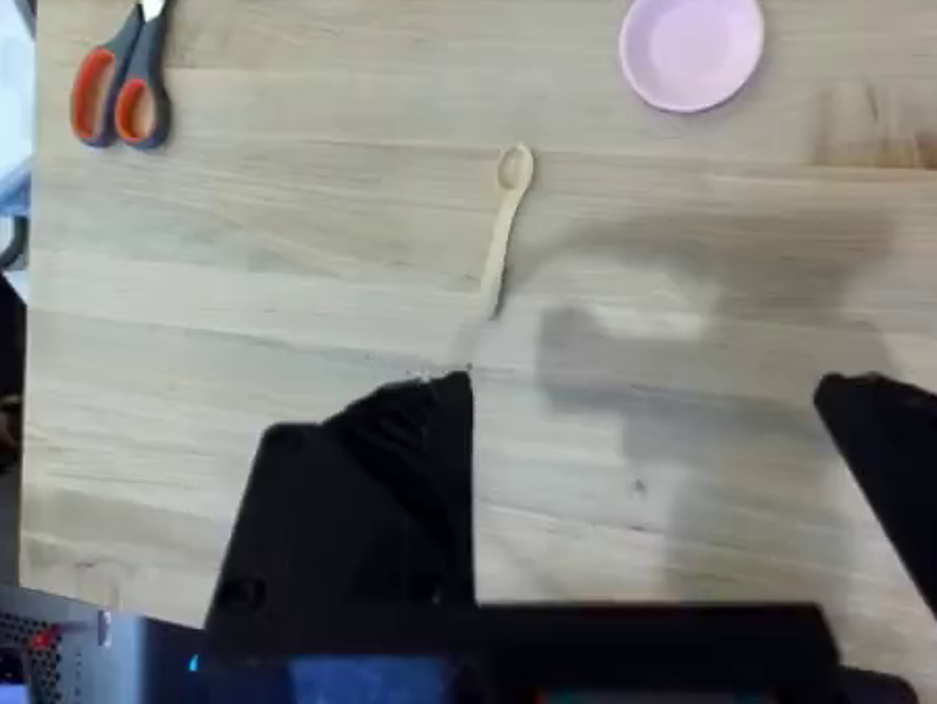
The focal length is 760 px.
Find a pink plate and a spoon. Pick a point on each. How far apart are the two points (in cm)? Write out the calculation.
Pink plate: at (692, 34), depth ≈ 43.0 cm
Spoon: at (515, 171), depth ≈ 47.0 cm
Offset across the image ≈ 12.0 cm
Depth offset = 47.0 − 43.0 = 4.0 cm
Distance = √(offset across the image² + depth offset²) = √(12.0² + 4.0²) = 12.6 cm
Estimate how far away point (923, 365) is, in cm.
41.7
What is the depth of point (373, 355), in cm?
50.3
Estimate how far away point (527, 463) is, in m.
0.48
